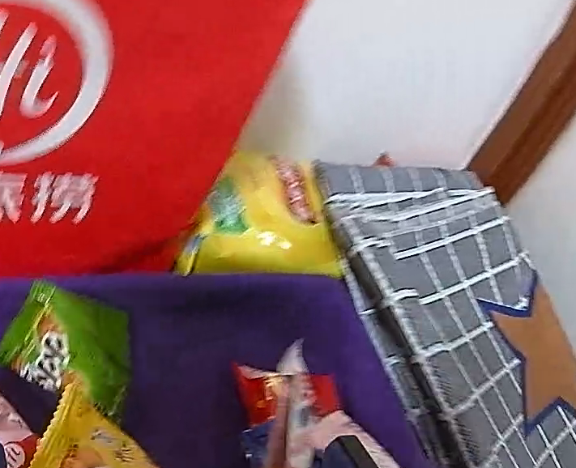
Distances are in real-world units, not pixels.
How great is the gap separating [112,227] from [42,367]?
0.260 feet

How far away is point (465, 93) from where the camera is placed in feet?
1.728

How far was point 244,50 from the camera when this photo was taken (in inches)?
7.81

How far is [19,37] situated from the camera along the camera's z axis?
15.0 cm

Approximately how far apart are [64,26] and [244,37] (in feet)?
0.234

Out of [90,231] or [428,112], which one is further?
[428,112]

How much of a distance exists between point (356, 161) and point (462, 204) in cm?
12.0

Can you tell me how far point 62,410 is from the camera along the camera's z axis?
16.1cm

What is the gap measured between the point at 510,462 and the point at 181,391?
0.256 m

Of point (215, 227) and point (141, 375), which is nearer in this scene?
point (141, 375)

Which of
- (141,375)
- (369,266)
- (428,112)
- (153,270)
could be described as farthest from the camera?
(428,112)

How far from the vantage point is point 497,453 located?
319mm

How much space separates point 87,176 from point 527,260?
1.489ft

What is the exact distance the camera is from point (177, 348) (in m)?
0.283

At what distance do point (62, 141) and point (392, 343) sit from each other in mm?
251

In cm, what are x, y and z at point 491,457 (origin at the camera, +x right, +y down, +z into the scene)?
(14.5, 14.0, 29.2)

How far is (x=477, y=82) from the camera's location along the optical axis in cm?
52.2

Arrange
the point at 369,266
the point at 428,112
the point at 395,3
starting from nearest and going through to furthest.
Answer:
the point at 369,266 < the point at 395,3 < the point at 428,112

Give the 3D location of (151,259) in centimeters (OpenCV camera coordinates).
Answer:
(-7.7, 1.4, 27.7)

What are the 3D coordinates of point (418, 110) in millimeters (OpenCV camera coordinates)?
(142, -132, 509)

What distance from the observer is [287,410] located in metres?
0.203

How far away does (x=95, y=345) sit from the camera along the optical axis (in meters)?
0.212

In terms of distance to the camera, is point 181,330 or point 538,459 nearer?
point 181,330
